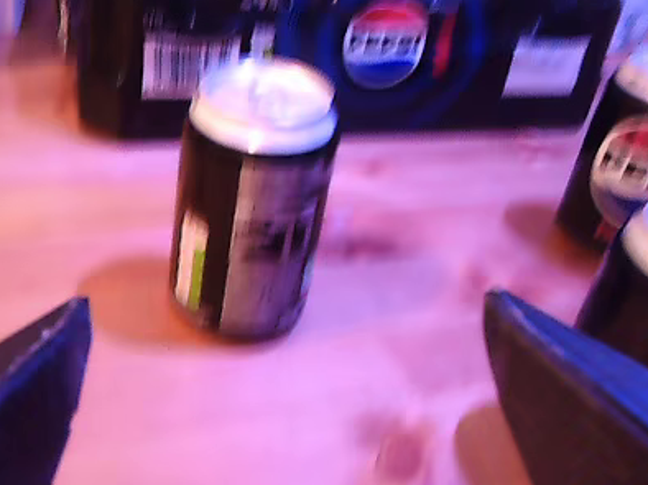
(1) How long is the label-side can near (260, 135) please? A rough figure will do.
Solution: 12 centimeters
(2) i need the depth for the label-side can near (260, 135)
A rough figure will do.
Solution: 28 centimeters
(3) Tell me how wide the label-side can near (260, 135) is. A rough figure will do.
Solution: 6 centimeters
